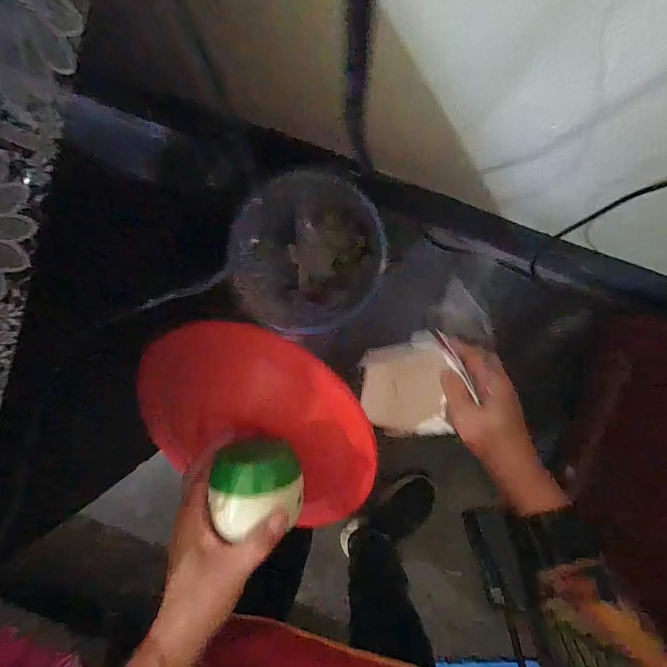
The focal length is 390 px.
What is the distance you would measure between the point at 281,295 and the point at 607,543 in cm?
64.2

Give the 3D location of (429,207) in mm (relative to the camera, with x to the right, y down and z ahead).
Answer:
(181, -239, 730)

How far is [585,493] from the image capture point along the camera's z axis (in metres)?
0.65

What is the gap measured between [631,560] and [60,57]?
0.82 m

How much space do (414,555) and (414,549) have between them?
0.036 feet

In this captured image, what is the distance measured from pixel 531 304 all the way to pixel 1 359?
780 millimetres

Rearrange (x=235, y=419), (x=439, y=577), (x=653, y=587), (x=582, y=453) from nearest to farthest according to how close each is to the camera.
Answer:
1. (x=235, y=419)
2. (x=653, y=587)
3. (x=582, y=453)
4. (x=439, y=577)

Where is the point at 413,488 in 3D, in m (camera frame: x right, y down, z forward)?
(0.167, 0.323, 0.806)

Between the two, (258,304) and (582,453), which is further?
(582,453)

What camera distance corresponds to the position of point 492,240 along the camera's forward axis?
0.75 m

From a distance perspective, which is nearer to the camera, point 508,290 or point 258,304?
point 258,304

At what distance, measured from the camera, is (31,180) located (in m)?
0.16

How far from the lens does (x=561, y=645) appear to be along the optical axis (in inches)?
10.55

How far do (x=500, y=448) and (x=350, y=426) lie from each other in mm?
130

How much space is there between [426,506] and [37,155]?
829mm

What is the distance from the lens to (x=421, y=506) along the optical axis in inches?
31.38

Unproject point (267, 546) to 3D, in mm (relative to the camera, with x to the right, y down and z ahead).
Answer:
(-46, 150, 272)

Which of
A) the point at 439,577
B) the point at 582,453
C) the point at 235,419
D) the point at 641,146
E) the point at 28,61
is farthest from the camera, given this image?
the point at 439,577

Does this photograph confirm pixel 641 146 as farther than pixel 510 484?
No

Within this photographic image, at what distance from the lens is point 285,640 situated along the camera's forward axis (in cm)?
45.0

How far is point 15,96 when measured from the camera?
0.14 m

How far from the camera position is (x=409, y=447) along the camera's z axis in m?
0.82

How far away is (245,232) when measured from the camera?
0.55m
